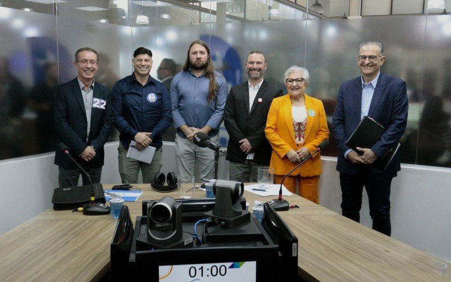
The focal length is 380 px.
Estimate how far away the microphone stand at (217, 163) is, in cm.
225.0
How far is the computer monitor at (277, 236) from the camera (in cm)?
116.0
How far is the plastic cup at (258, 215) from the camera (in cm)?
193.1
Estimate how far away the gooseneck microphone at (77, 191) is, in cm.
204.9
